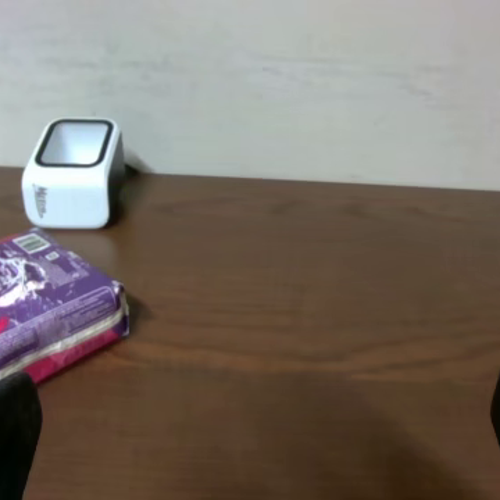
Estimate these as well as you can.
Prompt: Along the approach axis only, how far from the fingertips to the printed barcode at pixel (32, 243)? A rough figure will do.
Response: 0.25 metres

Prompt: To grab the printed barcode at pixel (32, 243), do I steer left or right?
Response: left

